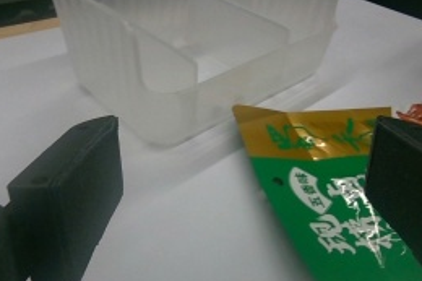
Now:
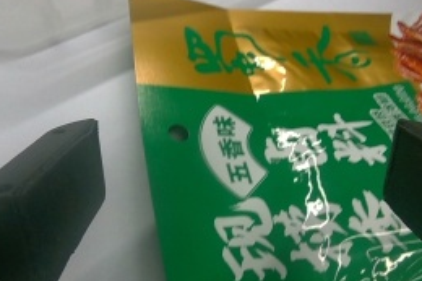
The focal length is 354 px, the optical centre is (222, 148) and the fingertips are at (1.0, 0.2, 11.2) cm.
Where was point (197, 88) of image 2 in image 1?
[281, 158]
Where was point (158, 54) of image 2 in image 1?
[256, 140]
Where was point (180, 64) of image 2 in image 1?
[269, 144]
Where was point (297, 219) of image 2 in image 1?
[355, 225]
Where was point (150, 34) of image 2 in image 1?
[250, 129]
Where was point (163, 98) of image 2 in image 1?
[264, 163]
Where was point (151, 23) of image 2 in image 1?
[249, 123]
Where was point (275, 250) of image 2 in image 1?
[346, 240]
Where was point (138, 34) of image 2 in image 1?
[244, 130]
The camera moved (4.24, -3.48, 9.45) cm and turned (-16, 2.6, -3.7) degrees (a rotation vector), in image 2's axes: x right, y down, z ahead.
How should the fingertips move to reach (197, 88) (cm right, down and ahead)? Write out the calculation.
In image 1: (281, 158)
Lens distortion: small
With the camera's turn undone = (281, 158) rotated by (16, -2.6, 3.7) degrees = (269, 61)
Disparity in x = 269 − 197 = 72 px
Pixels from centre = 269 − 222 = 47 px
Depth = (focal length × move right − pixels from centre × move ahead) / disparity = (354 × 4.24 − 47 × 9.45) / 72 = (1500.96 − 444.15) / 72 = 1056.81 / 72 = 14.7 cm
Right of the camera = (x − centre x) × depth / focal length = (197 − 222) × 14.7 / 354 = -1.0 cm
Down from the camera = (y − centre y) × depth / focal length = (88 − 148) × 14.7 / 354 = -2.5 cm
Offset = (right, down, depth) − fingertips = (-1.0, -2.5, 14.7) − (1.0, 0.2, 11.2) = (-2.0, -2.7, 3.5) cm
Between the fingers? no
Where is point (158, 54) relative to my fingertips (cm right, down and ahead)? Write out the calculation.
In image 1: (256, 140)
Lens distortion: small
With the camera's turn undone = (256, 140) rotated by (16, -2.6, 3.7) degrees = (245, 40)
Disparity in x = 245 − 158 = 87 px
Pixels from centre = 245 − 222 = 23 px
Depth = (focal length × move right − pixels from centre × move ahead) / disparity = (354 × 4.24 − 23 × 9.45) / 87 = (1500.96 − 217.35) / 87 = 1283.61 / 87 = 14.8 cm
Right of the camera = (x − centre x) × depth / focal length = (158 − 222) × 14.8 / 354 = -2.7 cm
Down from the camera = (y − centre y) × depth / focal length = (54 − 148) × 14.8 / 354 = -3.9 cm
Offset = (right, down, depth) − fingertips = (-2.7, -3.9, 14.8) − (1.0, 0.2, 11.2) = (-3.7, -4.1, 3.6) cm
Between the fingers? no
